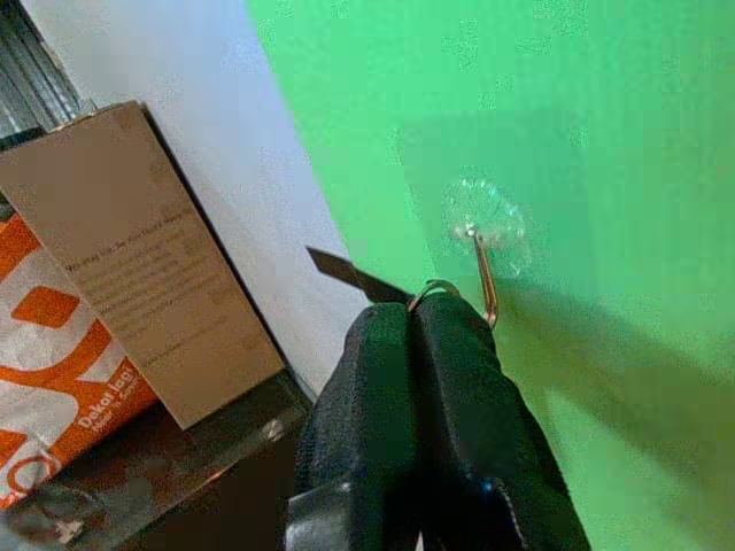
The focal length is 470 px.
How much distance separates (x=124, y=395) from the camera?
63.4 centimetres

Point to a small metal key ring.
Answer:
(433, 288)

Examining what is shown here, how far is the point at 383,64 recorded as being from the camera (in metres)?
0.10

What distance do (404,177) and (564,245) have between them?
1.82 inches

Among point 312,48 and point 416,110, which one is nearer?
point 416,110

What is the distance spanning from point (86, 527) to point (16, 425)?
6.49 inches

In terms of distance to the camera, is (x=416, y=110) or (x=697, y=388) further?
(x=416, y=110)

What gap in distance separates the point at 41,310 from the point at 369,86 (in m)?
0.62

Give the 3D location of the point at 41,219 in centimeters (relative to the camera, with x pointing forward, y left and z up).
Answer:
(48.0, 33.9, 5.4)

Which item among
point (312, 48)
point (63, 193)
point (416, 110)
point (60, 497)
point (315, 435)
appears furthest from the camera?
point (60, 497)

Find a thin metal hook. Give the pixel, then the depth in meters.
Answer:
(485, 277), 0.106 meters

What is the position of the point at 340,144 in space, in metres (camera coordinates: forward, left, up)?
(0.140, 0.008, 0.039)

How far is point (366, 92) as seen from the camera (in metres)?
0.11

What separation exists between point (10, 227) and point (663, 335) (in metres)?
0.68

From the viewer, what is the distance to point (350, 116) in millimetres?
126

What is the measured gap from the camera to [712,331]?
0.07m

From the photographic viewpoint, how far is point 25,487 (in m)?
0.61

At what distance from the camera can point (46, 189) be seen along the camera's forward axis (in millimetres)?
475

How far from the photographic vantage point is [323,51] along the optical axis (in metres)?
0.12
